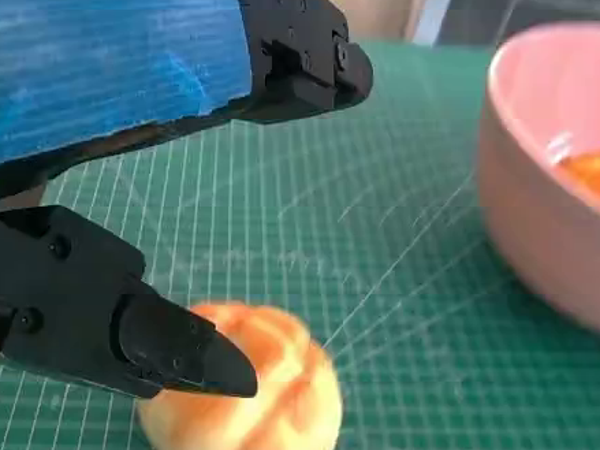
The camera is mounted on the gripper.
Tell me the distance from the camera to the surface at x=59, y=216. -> ~0.084 m
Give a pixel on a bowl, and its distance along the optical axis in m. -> x=574, y=230, 0.205 m
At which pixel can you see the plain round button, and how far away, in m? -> I'd need a view that shows the plain round button, and this one doesn't.
